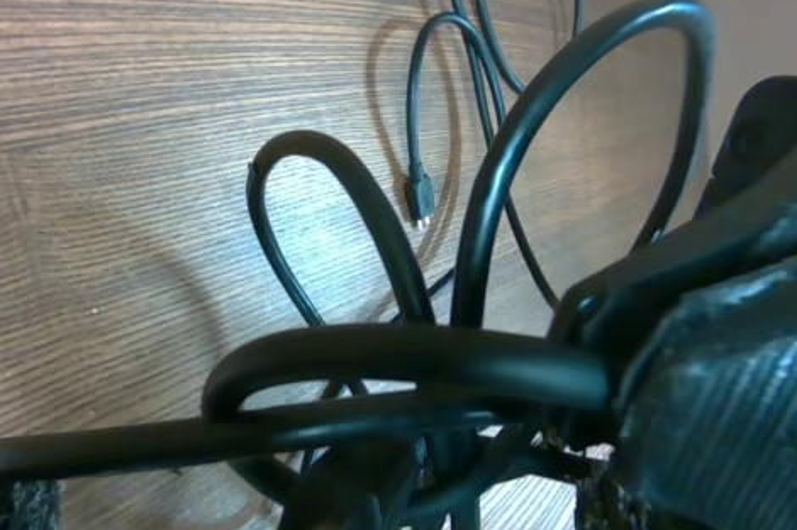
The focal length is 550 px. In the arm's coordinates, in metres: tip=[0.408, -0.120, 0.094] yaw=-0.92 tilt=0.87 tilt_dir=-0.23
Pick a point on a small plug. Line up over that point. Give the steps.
Small plug: pixel (418, 185)
Spot straight below the gripper: (321, 490)
Error right in the image ≈ 0.163 m
Error up in the image ≈ 0.103 m
Image right, in the arm's axes = (cos(yaw), sin(yaw)) = (cos(-0.92), sin(-0.92)) = (0.606, -0.796)
Image up, in the arm's axes = (-sin(yaw), cos(yaw)) = (0.796, 0.606)
Move = error right × image right + error up × image up = 0.163 × (0.606, -0.796) + 0.103 × (0.796, 0.606) = (0.181, -0.067) m
New position = tip + move = (0.408, -0.120) + (0.181, -0.067) = (0.589, -0.187) m
Distance to move = √(0.181² + (-0.067)²) = 0.193 m
Lined up before the move (within 0.02 m)? 0.193 ≥ 0.02, so no
